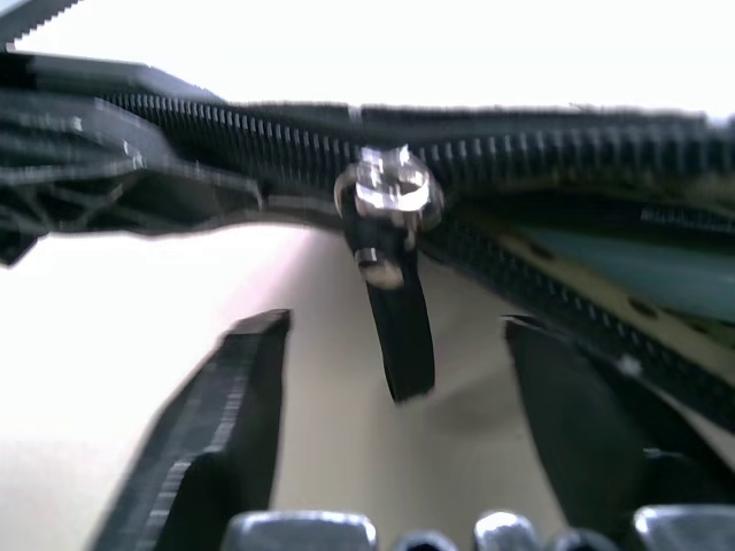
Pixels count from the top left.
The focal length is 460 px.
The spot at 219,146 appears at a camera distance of 7 centimetres.
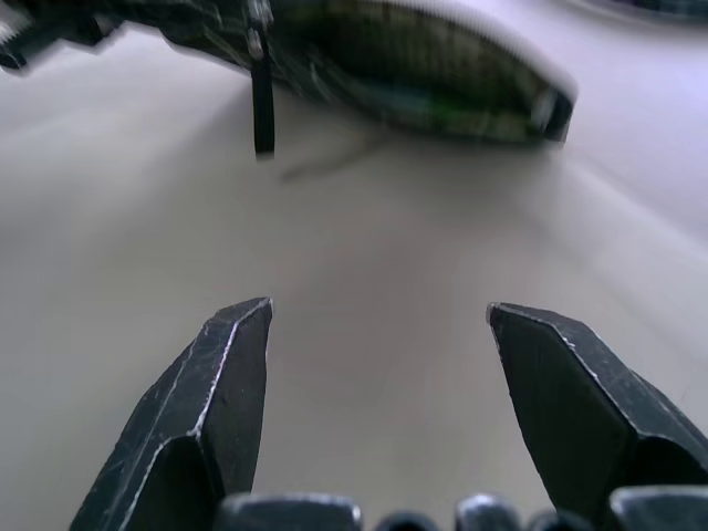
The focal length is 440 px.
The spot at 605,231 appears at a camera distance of 20 centimetres.
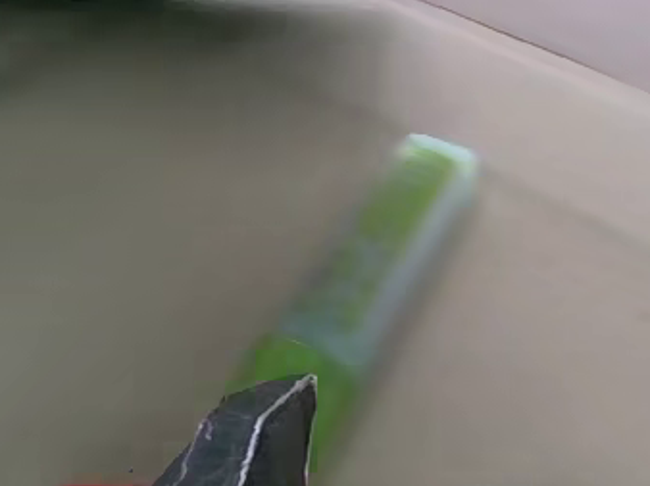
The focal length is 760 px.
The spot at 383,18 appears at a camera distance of 23 centimetres.
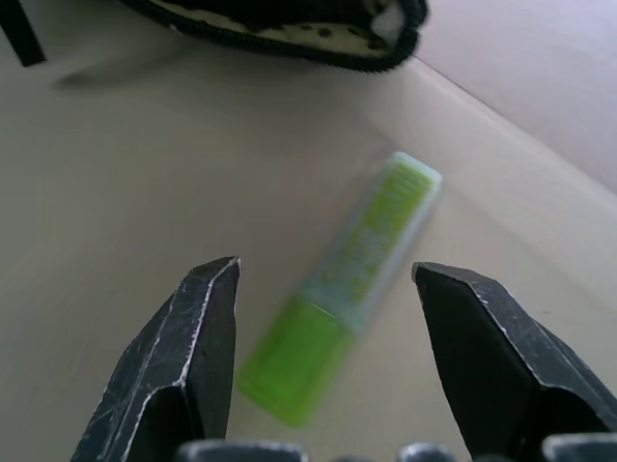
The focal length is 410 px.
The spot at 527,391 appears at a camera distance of 6 centimetres.
